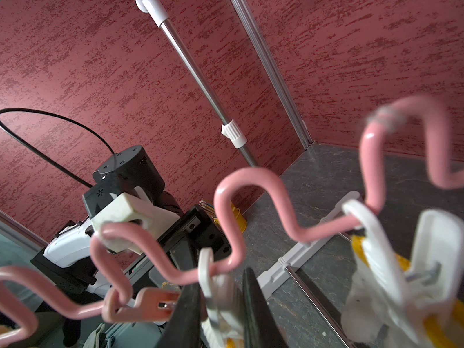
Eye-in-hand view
(1) How far ahead of your fingertips is the white plastic clip at (232, 133), counting only the way the gripper faces?
(A) 308 mm (B) 201 mm
Solution: A
(2) In the photo, does the white plastic clip at (232, 133) appear to the left of the hand?
(A) No (B) Yes
Solution: A
